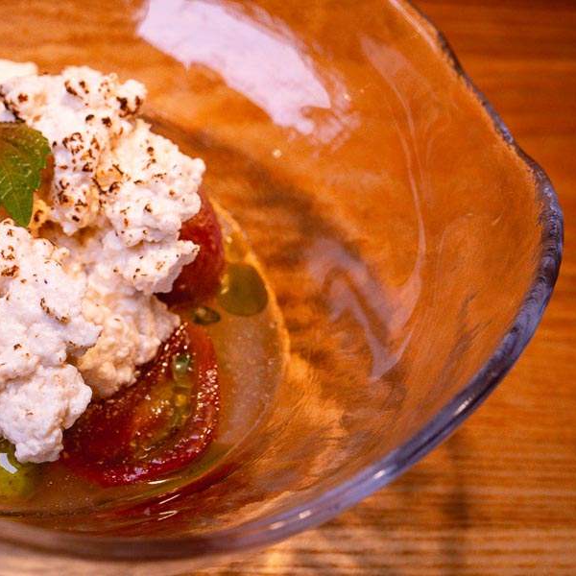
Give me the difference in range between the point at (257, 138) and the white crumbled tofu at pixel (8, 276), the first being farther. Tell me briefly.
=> About 6.4 centimeters.
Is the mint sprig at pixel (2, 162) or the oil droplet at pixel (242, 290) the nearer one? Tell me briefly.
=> The mint sprig is closer.
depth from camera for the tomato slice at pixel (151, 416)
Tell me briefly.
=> I'd estimate 22.9 centimeters.
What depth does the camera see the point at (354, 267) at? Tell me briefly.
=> It's 25.2 centimeters away.
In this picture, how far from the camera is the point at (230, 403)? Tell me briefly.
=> The camera is 23.8 centimeters from the point at (230, 403).
